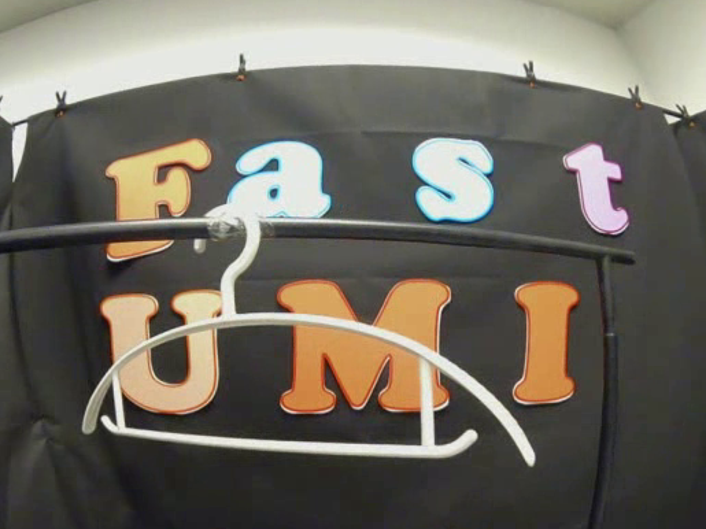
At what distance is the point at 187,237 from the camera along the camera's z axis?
0.30m

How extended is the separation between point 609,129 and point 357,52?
748 millimetres

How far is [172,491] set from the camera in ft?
2.73

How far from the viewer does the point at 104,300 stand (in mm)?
919

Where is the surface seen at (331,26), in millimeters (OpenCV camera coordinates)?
(-49, -848, 1152)

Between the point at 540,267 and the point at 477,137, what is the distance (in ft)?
1.30

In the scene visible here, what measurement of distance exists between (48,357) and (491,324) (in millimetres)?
1091

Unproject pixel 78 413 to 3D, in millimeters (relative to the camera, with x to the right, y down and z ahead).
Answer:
(-716, 402, 902)

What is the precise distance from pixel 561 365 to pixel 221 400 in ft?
2.56

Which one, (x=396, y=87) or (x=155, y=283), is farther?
(x=396, y=87)

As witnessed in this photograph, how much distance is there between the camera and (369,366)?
88.3 centimetres

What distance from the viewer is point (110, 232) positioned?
0.944 ft

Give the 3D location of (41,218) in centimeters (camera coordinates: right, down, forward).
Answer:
(-83.6, -19.6, 97.1)

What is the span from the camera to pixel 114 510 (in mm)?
855

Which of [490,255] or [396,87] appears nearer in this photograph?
[490,255]

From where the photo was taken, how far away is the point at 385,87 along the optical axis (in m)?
1.07

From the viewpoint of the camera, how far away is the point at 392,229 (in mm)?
361

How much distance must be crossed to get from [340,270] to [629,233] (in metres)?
0.76

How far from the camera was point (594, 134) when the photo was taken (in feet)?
3.44

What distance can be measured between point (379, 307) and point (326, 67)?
75.8cm

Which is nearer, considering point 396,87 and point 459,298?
point 459,298
